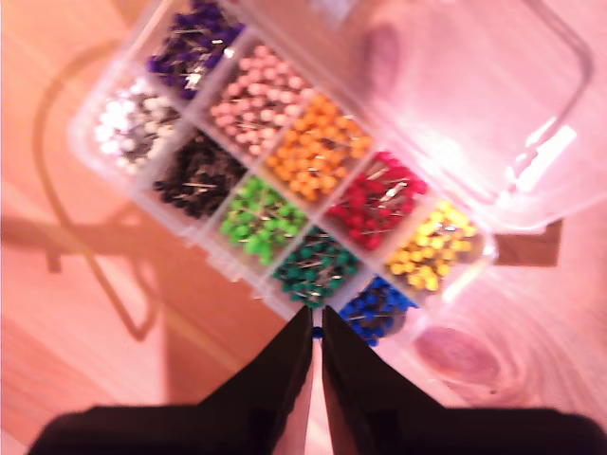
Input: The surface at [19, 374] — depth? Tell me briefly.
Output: In this image, the depth of the surface at [19, 374] is roughly 175 mm.
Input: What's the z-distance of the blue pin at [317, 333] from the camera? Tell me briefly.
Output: The distance from the camera to the blue pin at [317, 333] is 120 mm.
